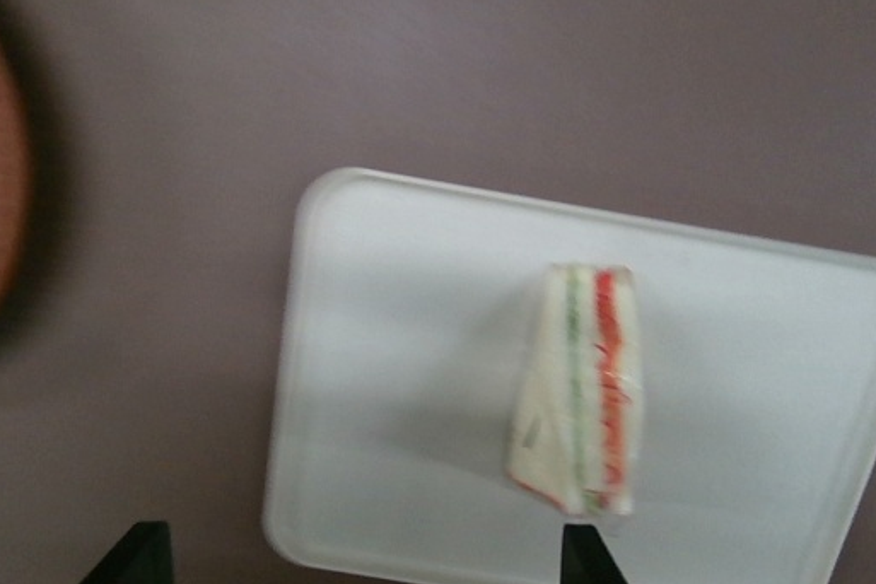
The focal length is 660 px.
Whether the tray at (779, 345) is to the gripper's right. Yes or no?
yes

Project the fingertip-to-tray at (779, 345) vector onto the approach axis: how long is it (mm)? Digits only.
237

